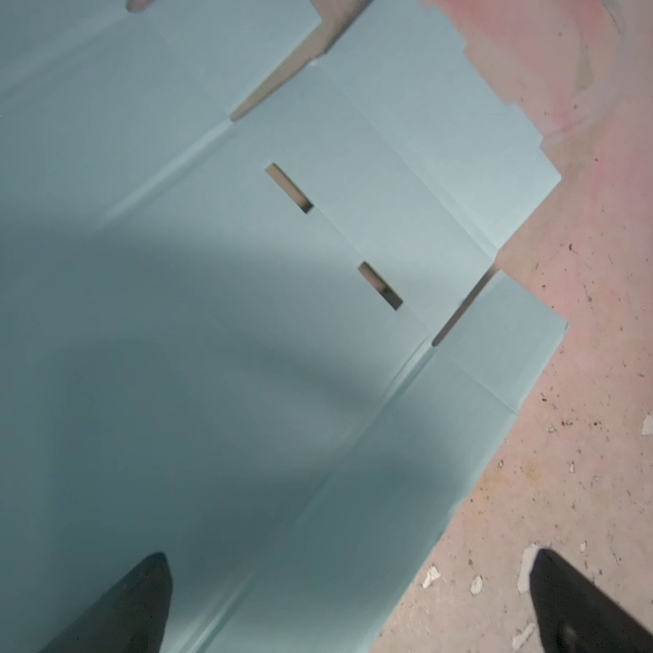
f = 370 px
sideways + vertical offset from gripper axis to the light-blue box blank at [178, 283]
No need to be exact. -> 5 centimetres left / 5 centimetres up.
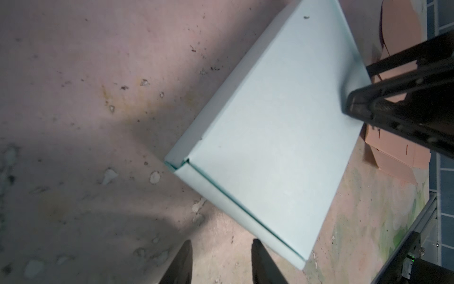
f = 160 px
sideways + vertical offset from gripper axis to the box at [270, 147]
No need to be exact. -> 3 centimetres right / 5 centimetres up.
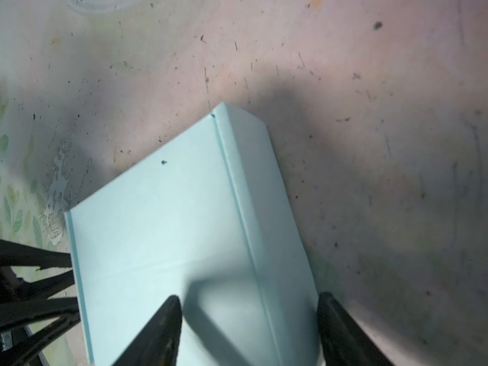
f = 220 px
sideways + vertical offset from gripper axis to the box at [171, 240]
No need to be exact. -> 3 centimetres left / 2 centimetres up.
